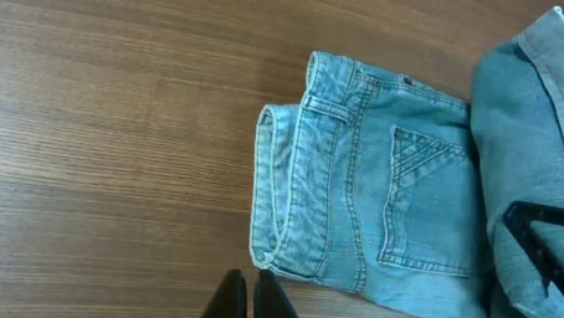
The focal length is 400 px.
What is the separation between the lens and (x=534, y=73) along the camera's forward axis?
305mm

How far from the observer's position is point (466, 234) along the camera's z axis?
0.379 meters

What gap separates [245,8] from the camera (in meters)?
0.376

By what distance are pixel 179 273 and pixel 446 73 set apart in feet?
1.145

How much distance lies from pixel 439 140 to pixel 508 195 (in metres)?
0.096

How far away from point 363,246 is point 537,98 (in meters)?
0.170

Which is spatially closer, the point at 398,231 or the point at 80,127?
the point at 80,127

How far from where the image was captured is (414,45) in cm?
44.4

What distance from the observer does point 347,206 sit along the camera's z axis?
1.150 ft

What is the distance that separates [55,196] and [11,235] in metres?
0.039

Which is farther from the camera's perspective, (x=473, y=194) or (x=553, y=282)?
(x=473, y=194)

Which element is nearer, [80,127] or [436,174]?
[80,127]

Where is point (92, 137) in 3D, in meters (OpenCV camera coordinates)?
(-0.150, -0.017, 0.308)

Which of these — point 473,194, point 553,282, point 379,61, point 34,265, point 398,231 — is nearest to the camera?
point 553,282

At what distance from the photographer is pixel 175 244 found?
0.319 metres

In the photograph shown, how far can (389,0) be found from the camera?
1.449 feet

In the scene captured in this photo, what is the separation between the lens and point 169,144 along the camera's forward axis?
0.329 m

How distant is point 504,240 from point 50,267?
32.5 centimetres

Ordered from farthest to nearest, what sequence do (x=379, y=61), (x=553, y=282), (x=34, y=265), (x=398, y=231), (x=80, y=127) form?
1. (x=379, y=61)
2. (x=398, y=231)
3. (x=80, y=127)
4. (x=34, y=265)
5. (x=553, y=282)

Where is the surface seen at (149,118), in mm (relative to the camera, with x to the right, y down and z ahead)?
(-110, -34, 327)

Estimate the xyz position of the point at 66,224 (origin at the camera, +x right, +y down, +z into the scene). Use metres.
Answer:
(-0.161, 0.049, 0.292)

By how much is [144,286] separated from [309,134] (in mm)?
178

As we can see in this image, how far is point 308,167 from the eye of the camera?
0.333 m
